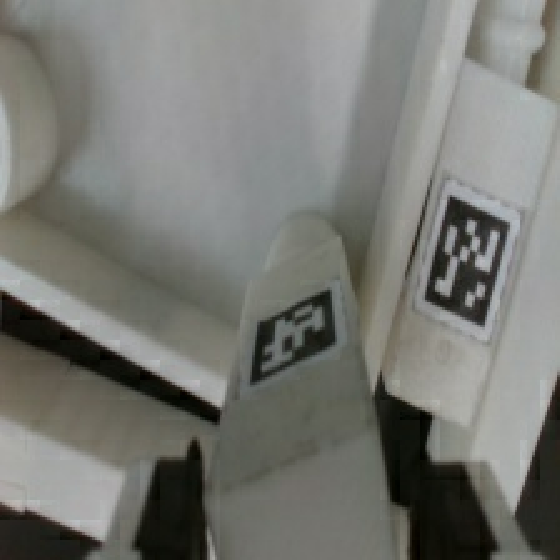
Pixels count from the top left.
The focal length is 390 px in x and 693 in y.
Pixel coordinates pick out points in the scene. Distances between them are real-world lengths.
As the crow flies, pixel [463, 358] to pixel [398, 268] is 2.9cm.
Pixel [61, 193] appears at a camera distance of 15.4cm.
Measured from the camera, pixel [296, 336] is 9.4cm away.
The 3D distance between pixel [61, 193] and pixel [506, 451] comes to 17.1cm.
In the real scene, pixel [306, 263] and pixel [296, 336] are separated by 2.9cm, point to point.
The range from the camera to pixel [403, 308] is 13.0cm.
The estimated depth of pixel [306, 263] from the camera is 12.0cm.
